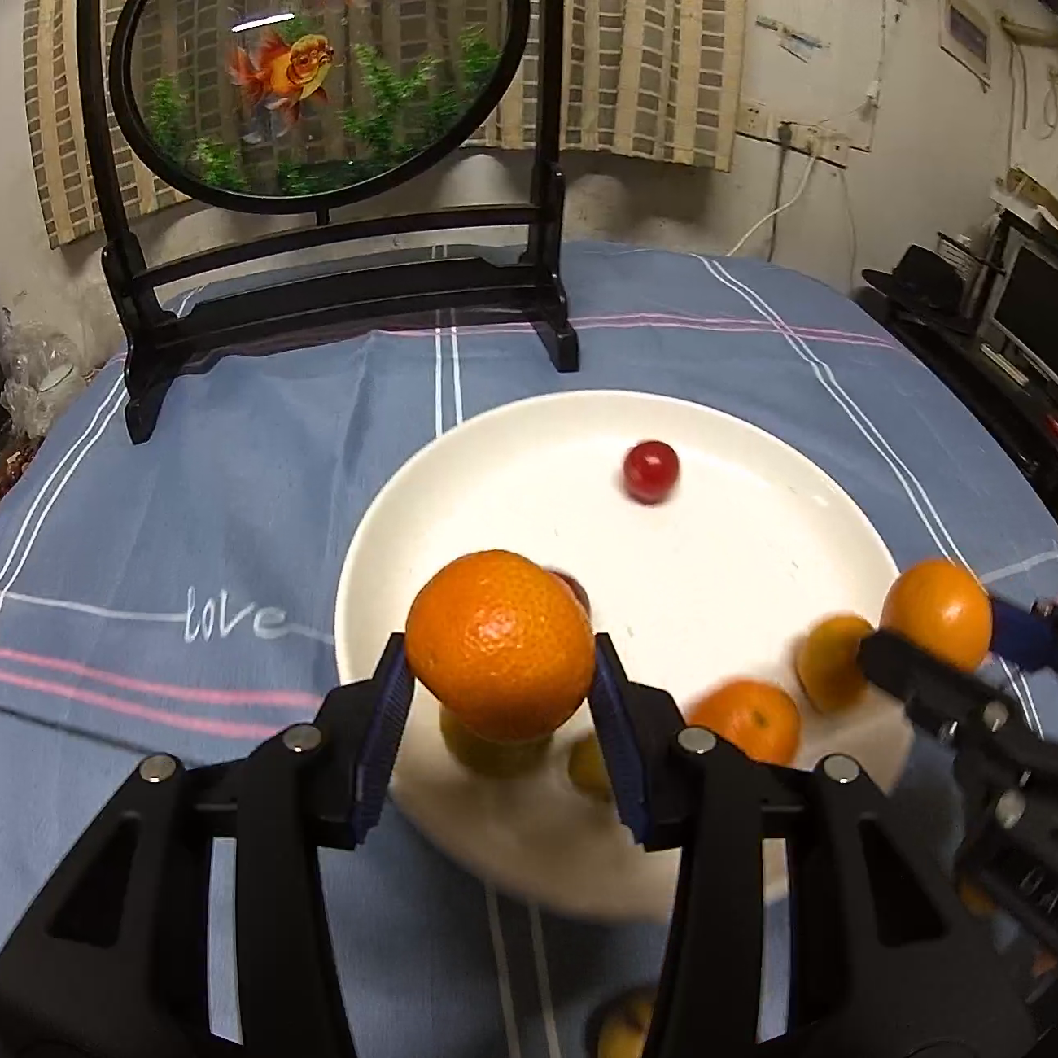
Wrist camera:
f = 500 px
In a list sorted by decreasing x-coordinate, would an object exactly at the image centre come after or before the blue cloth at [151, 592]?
Before.
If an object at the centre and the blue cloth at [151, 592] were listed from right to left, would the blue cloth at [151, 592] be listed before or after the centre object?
After.
